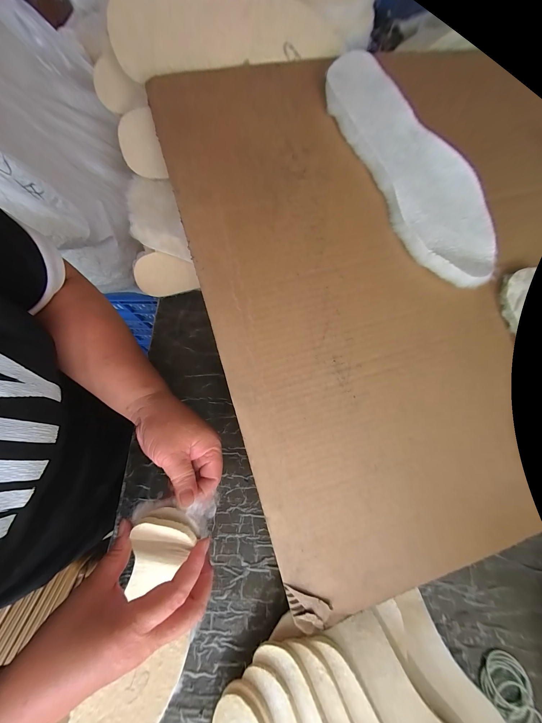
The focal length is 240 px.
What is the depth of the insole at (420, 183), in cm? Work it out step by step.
Opposite edges: (351, 51), (481, 285)
True size ≈ 29.9 cm
Size in pixels = sqrt((481 - 351)^2 + (285 - 51)^2) = 268 px
Depth = focal length * true size / size in pixels = 240 * 29.9 / 268 = 26.8 cm
